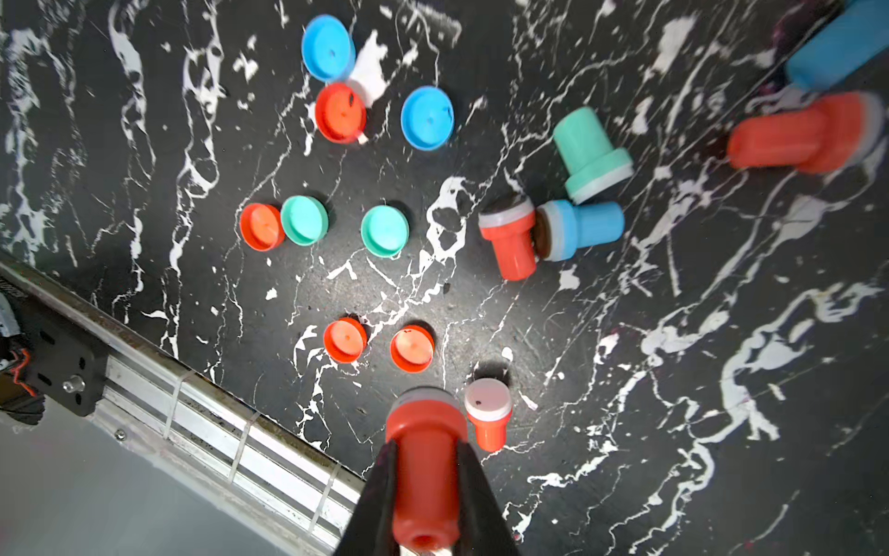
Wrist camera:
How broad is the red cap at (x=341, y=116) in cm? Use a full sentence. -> To fit around the red cap at (x=341, y=116), the fingers should spread 3 centimetres.
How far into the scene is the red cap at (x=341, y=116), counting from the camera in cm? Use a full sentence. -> The distance between the camera and the red cap at (x=341, y=116) comes out to 17 centimetres.
